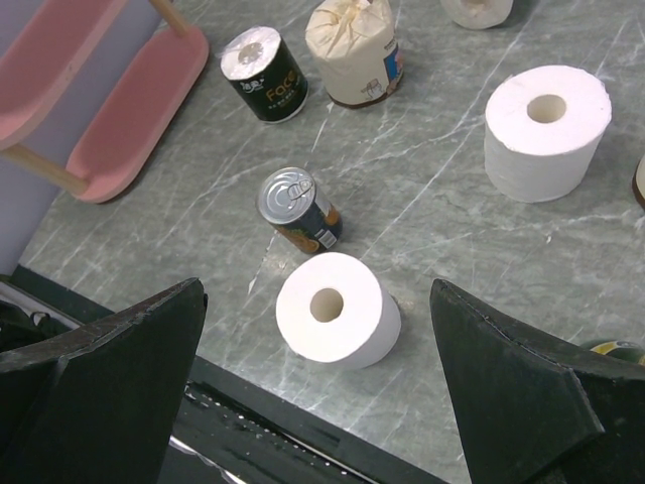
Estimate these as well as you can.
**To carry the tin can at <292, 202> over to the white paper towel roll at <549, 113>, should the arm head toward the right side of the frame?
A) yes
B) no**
A

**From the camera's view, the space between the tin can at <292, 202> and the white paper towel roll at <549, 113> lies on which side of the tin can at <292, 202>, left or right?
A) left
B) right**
B

